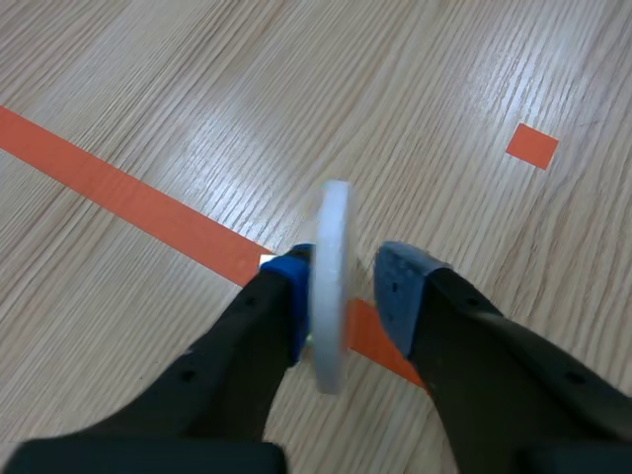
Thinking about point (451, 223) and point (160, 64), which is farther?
point (160, 64)

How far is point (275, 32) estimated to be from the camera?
0.729ft

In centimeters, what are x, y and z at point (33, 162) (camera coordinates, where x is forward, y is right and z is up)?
(20.2, -15.1, 4.4)

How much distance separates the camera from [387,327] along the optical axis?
0.146m

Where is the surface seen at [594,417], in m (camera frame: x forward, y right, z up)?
(0.064, 0.046, -0.029)

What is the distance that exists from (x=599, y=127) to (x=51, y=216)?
27.4 centimetres

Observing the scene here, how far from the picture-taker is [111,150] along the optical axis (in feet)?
0.661

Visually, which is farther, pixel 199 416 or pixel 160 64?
pixel 160 64

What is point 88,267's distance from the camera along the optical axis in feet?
0.591

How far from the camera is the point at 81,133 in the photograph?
20.6 cm

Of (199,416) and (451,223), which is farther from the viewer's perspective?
(451,223)

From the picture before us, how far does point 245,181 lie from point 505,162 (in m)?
0.126

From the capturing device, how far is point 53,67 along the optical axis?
0.734ft

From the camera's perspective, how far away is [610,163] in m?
0.181

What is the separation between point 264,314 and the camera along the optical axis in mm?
100

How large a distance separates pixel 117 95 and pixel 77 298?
0.115m

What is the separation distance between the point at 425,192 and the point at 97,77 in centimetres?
19.4

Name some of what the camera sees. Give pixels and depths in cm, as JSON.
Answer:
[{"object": "leaf card", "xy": [334, 286], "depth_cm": 10.7}]
